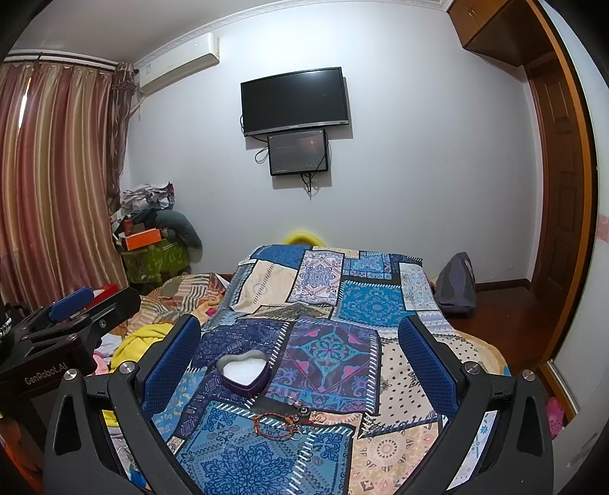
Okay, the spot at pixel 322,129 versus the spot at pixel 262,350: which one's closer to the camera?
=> spot at pixel 262,350
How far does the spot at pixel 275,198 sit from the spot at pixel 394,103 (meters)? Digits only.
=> 1.11
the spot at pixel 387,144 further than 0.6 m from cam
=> yep
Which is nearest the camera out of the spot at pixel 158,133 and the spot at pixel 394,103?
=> spot at pixel 394,103
